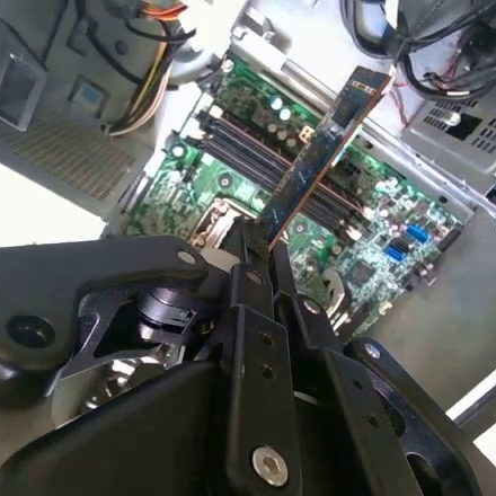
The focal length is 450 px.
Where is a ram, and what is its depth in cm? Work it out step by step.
Position in the image: (324, 152)
Endpoints: (265, 237), (376, 71)
Size in the image = sqrt((376 - 265)**2 + (237 - 71)**2) = 200 px
Physical size ~ 6.3 cm
Distance = focal length * physical size / size in the image = 450 * 6.3 / 200 = 14.2 cm
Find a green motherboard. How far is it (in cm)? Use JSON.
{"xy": [223, 169], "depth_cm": 35.7}
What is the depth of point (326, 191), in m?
0.353
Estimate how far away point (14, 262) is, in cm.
7.8
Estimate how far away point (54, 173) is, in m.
0.234
